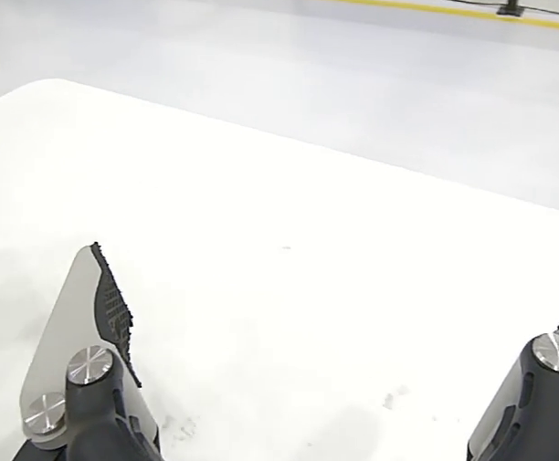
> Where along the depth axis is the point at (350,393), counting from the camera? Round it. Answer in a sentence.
Along the camera's viewing axis, the point at (350,393) is 28 centimetres out.
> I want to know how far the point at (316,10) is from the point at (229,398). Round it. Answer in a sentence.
The vector from the point at (316,10) to the point at (229,398) has a length of 265 centimetres.
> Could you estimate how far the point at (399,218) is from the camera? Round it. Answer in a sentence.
The distance from the camera to the point at (399,218) is 39 centimetres.
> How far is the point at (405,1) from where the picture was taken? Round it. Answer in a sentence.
The point at (405,1) has a depth from the camera of 252 centimetres.
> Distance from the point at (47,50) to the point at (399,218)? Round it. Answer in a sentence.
The Euclidean distance from the point at (399,218) to the point at (47,50) measures 278 centimetres.
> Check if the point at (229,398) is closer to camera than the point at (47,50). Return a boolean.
true
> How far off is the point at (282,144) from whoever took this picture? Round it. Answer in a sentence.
Along the camera's viewing axis, the point at (282,144) is 50 centimetres out.
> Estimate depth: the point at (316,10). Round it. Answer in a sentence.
The distance between the lens and the point at (316,10) is 254 centimetres.
